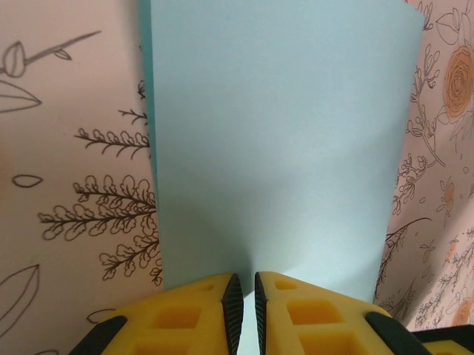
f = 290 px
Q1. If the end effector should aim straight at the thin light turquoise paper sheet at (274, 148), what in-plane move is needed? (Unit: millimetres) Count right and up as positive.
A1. (9, 40)

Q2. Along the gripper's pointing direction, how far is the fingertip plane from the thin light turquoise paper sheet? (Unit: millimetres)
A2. 19

